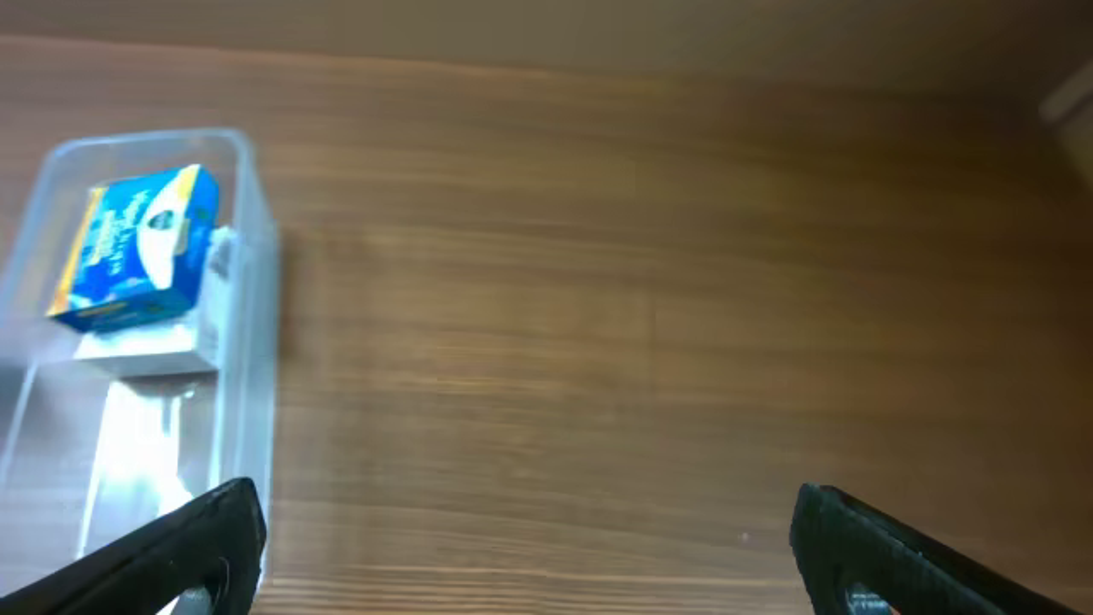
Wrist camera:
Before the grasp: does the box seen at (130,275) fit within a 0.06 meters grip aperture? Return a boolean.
false
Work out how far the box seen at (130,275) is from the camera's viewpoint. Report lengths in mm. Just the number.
345
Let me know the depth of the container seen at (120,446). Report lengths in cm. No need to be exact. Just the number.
37
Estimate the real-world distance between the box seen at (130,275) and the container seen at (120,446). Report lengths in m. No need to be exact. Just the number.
0.12
